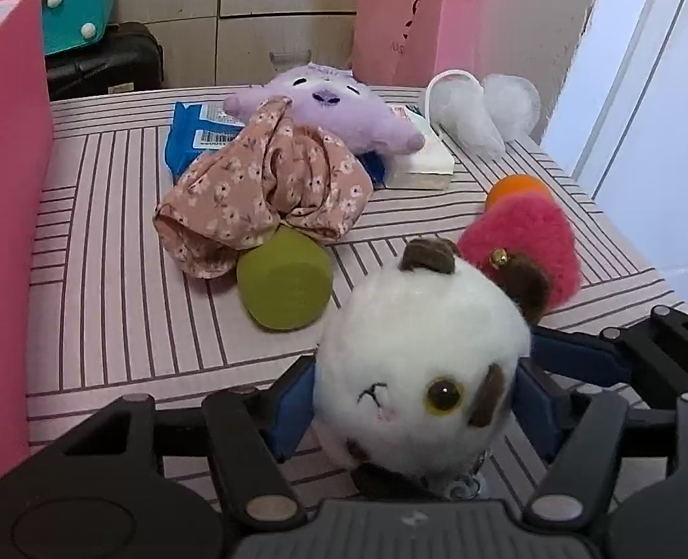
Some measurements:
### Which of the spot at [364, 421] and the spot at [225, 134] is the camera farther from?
the spot at [225, 134]

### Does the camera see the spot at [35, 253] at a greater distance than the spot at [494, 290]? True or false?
true

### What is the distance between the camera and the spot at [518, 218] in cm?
20.8 cm

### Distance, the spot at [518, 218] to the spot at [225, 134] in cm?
17.0 cm

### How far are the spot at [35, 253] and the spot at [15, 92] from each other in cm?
8.0 cm

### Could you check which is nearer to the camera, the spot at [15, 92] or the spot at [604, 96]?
the spot at [15, 92]

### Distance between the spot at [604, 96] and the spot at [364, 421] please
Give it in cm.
60.8 cm

